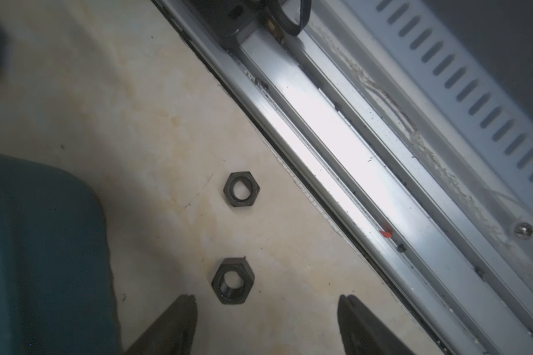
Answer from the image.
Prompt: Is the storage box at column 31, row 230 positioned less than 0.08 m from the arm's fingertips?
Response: no

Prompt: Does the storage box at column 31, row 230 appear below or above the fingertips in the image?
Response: above

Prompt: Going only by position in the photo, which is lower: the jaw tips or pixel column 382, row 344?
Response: pixel column 382, row 344

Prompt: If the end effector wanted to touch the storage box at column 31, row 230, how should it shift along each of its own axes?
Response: 0.097 m left, 0.036 m up and 0.005 m forward

